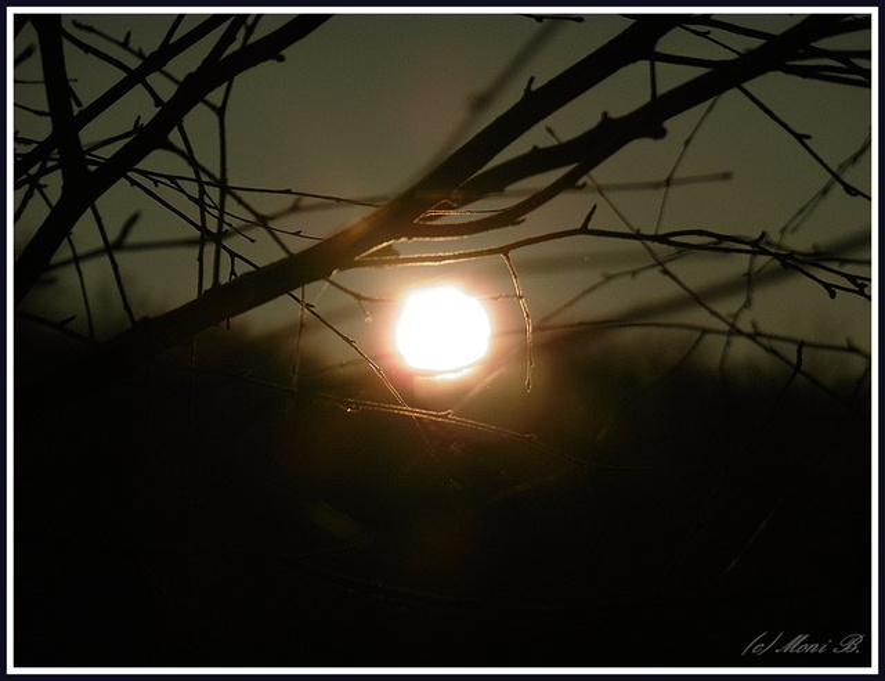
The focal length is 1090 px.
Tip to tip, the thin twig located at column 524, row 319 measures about 0.131 meters.
